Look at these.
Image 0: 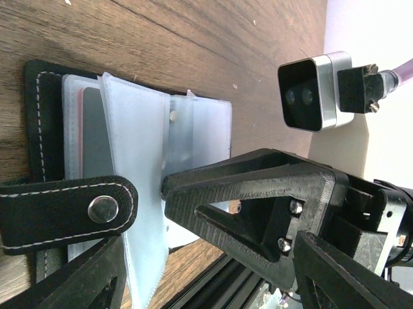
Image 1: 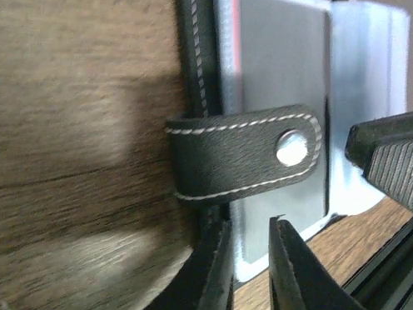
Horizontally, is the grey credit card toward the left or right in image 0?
Left.
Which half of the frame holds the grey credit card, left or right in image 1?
Right.
